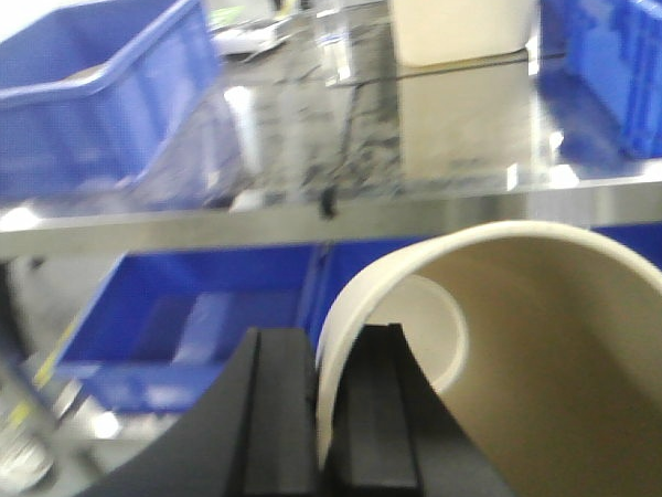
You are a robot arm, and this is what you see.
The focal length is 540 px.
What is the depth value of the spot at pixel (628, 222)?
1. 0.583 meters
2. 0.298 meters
1
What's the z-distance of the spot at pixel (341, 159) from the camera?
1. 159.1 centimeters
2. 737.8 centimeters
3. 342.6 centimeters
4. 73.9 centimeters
4
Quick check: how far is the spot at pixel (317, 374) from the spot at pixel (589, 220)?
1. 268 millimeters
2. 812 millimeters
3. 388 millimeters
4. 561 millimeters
4
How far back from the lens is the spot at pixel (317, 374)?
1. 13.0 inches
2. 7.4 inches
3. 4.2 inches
3
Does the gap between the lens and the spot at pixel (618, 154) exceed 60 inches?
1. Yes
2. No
2
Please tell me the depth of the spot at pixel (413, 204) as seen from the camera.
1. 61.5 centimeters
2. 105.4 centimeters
1
